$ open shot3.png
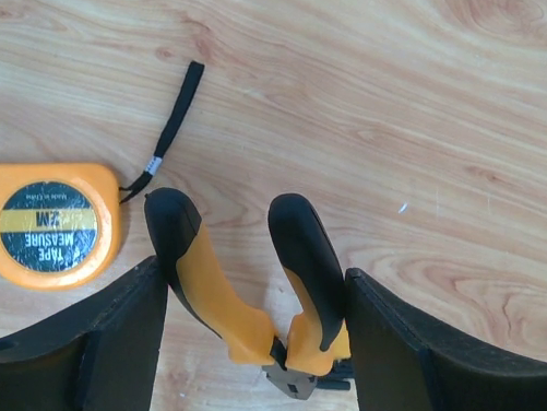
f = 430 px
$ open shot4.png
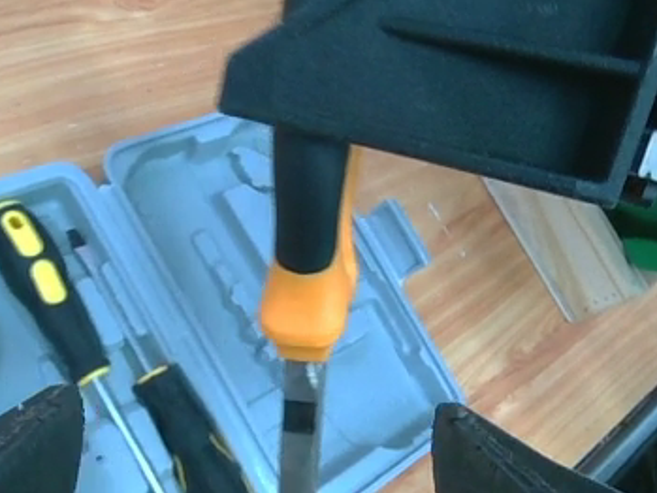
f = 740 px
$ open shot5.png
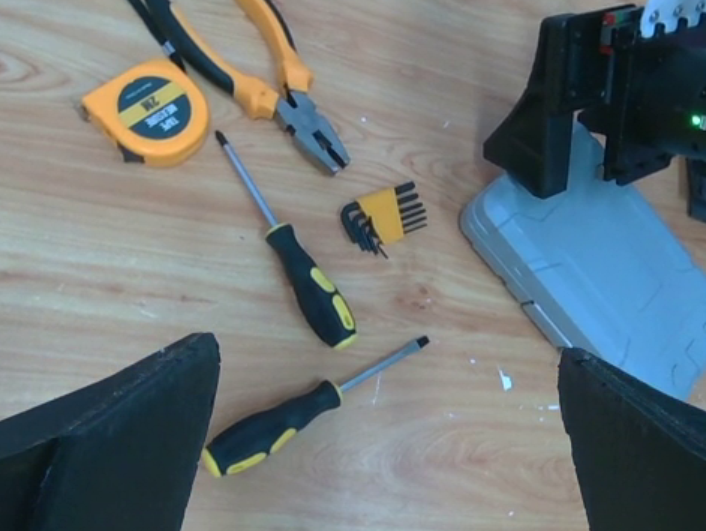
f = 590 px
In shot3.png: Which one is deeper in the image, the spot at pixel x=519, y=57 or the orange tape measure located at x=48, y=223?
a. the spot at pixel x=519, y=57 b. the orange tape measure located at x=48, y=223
a
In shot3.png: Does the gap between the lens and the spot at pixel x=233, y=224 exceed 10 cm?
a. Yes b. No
a
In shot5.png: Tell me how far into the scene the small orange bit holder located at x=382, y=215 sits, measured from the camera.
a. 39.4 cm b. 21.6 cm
a
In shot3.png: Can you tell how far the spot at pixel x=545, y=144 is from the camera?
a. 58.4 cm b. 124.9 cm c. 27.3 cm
c
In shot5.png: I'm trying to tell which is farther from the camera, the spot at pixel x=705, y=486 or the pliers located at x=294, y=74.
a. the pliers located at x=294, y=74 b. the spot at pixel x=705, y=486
a
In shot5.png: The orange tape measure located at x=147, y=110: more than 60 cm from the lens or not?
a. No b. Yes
a
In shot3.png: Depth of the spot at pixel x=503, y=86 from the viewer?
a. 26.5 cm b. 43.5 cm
a
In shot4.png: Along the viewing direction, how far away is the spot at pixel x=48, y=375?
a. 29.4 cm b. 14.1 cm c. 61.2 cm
a
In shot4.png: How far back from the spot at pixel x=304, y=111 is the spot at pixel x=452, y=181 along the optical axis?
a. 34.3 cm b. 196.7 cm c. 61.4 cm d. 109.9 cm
a
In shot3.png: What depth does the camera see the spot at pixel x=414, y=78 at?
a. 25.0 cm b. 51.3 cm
a
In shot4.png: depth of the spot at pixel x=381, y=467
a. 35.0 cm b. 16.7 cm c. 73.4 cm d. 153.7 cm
a
